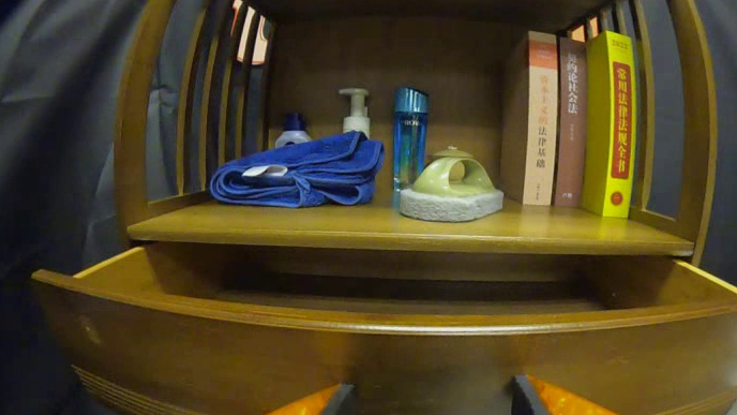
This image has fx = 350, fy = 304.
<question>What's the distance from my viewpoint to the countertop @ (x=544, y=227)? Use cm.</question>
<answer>28.1</answer>
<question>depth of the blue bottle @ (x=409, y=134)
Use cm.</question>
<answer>54.7</answer>
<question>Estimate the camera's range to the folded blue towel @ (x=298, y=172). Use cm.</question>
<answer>38.1</answer>
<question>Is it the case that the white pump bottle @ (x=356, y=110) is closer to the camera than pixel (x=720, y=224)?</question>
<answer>yes</answer>
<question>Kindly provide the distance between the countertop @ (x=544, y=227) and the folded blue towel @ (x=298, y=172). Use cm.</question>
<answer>26.0</answer>
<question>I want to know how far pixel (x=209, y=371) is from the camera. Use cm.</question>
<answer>14.4</answer>
